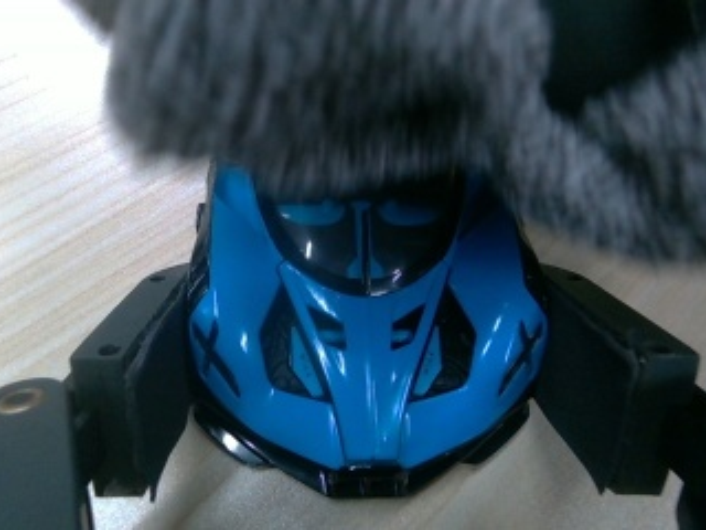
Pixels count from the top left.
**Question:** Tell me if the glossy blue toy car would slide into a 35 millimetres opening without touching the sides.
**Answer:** nope

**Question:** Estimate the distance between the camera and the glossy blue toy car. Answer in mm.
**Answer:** approx. 76 millimetres

